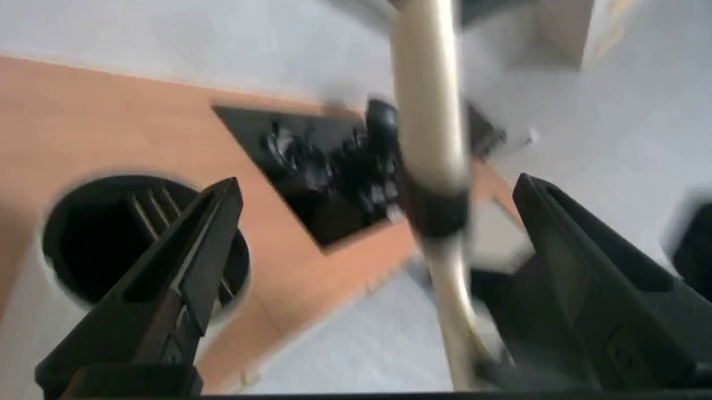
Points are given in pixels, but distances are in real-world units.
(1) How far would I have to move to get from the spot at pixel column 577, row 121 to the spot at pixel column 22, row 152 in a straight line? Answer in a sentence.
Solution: The spot at pixel column 577, row 121 and the spot at pixel column 22, row 152 sit about 1716 mm from each other.
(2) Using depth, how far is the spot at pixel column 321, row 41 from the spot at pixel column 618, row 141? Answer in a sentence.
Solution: A straight line from the spot at pixel column 321, row 41 to the spot at pixel column 618, row 141 would be 1273 mm long.
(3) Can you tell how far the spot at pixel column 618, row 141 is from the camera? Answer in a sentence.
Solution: In this image, the depth of the spot at pixel column 618, row 141 is roughly 1447 mm.
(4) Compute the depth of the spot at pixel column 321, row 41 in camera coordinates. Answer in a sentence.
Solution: From the viewpoint of this photo, the spot at pixel column 321, row 41 is 820 mm away.
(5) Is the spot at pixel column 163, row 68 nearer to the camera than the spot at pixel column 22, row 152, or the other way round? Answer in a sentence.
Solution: Checking the spot at pixel column 22, row 152 against the spot at pixel column 163, row 68, the one with less depth is the spot at pixel column 22, row 152.
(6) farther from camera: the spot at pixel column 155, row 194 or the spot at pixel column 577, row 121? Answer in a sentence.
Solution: From the camera's viewpoint, the farther of the spot at pixel column 155, row 194 and the spot at pixel column 577, row 121 is the spot at pixel column 577, row 121.
